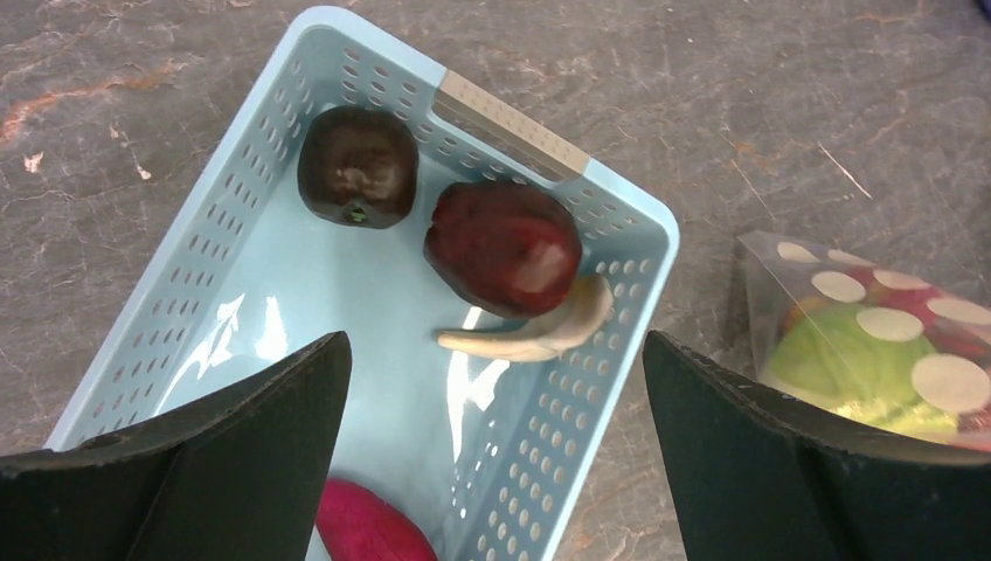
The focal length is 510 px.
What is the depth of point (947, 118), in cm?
44.7
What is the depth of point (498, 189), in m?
0.26
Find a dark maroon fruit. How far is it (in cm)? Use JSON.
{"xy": [359, 157], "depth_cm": 24.4}
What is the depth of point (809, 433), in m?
0.08
